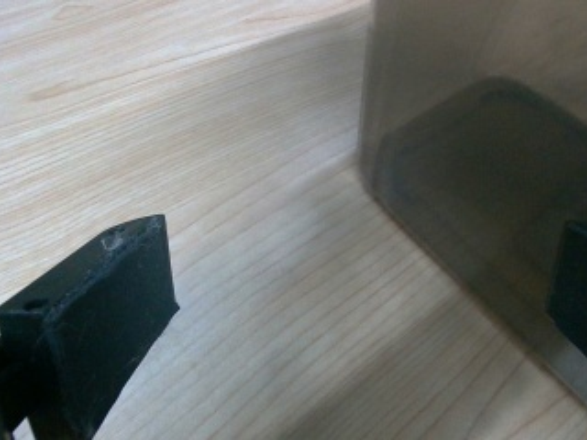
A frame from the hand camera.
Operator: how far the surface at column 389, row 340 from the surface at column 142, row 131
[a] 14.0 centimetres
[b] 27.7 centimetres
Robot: a
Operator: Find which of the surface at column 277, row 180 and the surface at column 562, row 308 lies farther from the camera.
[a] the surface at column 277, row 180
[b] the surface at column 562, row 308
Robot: a
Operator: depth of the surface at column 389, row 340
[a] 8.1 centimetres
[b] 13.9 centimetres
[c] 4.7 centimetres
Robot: b
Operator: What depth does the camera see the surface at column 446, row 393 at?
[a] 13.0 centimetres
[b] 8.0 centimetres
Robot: a
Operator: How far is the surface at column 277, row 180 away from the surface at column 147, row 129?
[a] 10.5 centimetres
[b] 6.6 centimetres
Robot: b
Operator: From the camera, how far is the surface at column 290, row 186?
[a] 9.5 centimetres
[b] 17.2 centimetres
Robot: b
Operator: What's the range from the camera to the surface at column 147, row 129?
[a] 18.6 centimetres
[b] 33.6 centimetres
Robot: a
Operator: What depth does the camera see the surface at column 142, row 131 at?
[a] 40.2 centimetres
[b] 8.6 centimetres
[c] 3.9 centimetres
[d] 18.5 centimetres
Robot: d
